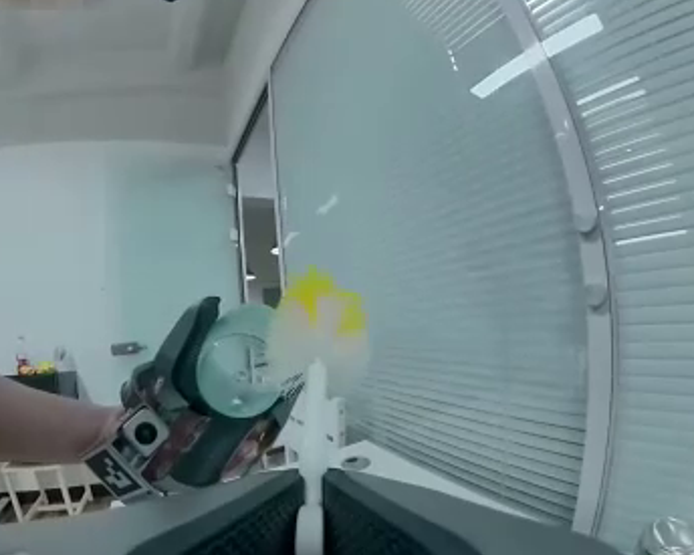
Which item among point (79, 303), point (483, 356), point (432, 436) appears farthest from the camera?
point (79, 303)

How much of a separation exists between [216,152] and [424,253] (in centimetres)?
221.2

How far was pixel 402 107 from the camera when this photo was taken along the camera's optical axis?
2.255ft

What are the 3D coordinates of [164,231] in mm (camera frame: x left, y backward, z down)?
(1288, -1944, -363)

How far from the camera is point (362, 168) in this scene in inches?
32.60

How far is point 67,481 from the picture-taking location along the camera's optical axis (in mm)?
1261

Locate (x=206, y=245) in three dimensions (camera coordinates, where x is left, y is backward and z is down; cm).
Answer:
(102.2, -209.2, -25.7)

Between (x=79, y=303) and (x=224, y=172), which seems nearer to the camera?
(x=79, y=303)

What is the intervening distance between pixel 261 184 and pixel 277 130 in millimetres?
1101

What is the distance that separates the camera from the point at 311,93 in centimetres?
107.3

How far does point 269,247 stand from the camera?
2.38m

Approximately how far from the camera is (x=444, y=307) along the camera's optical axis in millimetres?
602

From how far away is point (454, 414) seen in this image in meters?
0.56

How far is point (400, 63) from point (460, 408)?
797mm

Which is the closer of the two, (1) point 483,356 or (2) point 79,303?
(1) point 483,356

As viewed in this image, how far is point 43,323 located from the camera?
1.40 metres

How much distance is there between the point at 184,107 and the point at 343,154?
82.10 inches

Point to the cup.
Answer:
(235, 364)
